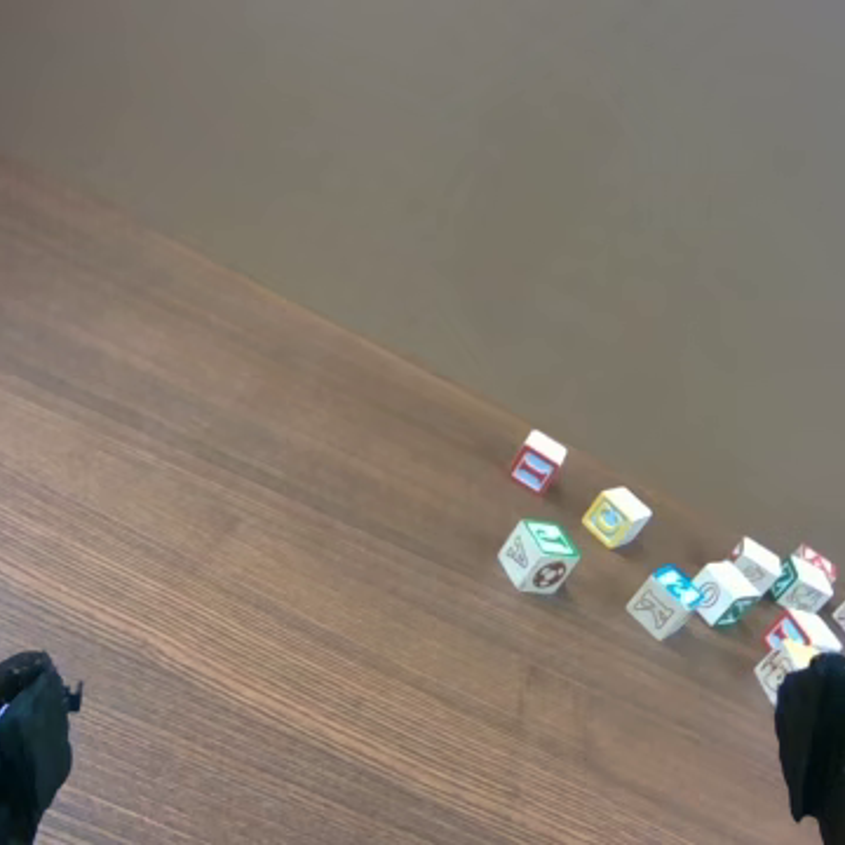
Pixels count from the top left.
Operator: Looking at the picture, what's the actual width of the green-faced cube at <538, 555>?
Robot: 4.0 centimetres
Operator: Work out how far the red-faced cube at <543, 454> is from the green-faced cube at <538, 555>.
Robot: 11.8 centimetres
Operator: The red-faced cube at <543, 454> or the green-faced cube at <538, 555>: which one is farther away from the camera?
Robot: The red-faced cube
